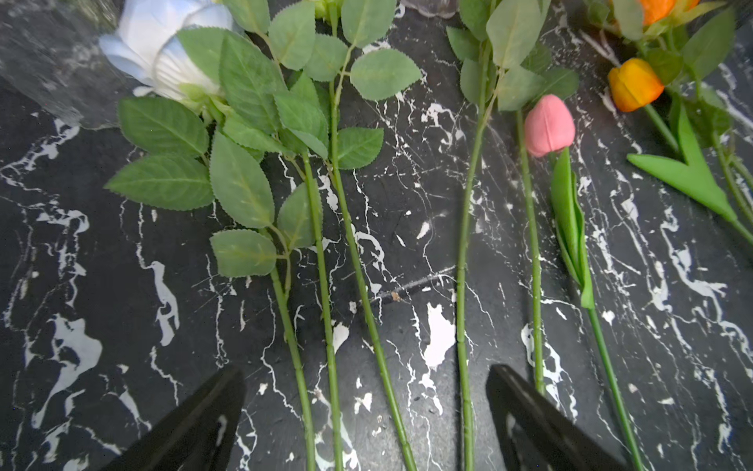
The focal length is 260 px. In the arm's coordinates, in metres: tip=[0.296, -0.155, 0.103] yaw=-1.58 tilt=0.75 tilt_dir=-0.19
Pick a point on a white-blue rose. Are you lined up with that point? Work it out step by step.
White-blue rose: at (142, 50)
Where the gripper would land if it went straight down: (347, 344)
Error right in the image: about -0.132 m
Error up in the image: about 0.165 m
Image right, in the arm's axes = (cos(yaw), sin(yaw)) = (cos(-1.58), sin(-1.58)) = (-0.009, -1.000)
Image up, in the arm's axes = (-sin(yaw), cos(yaw)) = (1.000, -0.009)
Move = error right * image right + error up * image up = -0.132 * (-0.009, -1.000) + 0.165 * (1.000, -0.009) = (0.166, 0.131) m
New position = tip + move = (0.296, -0.155) + (0.166, 0.131) = (0.462, -0.024) m
Distance to move = sqrt(0.166^2 + 0.131^2) = 0.211 m
Lined up (within 0.02 m)? 0.211 >= 0.02, so no
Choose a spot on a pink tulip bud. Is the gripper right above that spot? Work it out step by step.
Pink tulip bud: at (550, 125)
Where the gripper would land if it went straight down: (347, 344)
Error right in the image: about 0.157 m
Error up in the image: about 0.154 m
Image right, in the arm's axes = (cos(yaw), sin(yaw)) = (cos(-1.58), sin(-1.58)) = (-0.009, -1.000)
Image up, in the arm's axes = (-sin(yaw), cos(yaw)) = (1.000, -0.009)
Move = error right * image right + error up * image up = 0.157 * (-0.009, -1.000) + 0.154 * (1.000, -0.009) = (0.153, -0.158) m
New position = tip + move = (0.296, -0.155) + (0.153, -0.158) = (0.449, -0.313) m
Distance to move = sqrt(0.153^2 + (-0.158)^2) = 0.220 m
Lined up (within 0.02 m)? 0.220 >= 0.02, so no
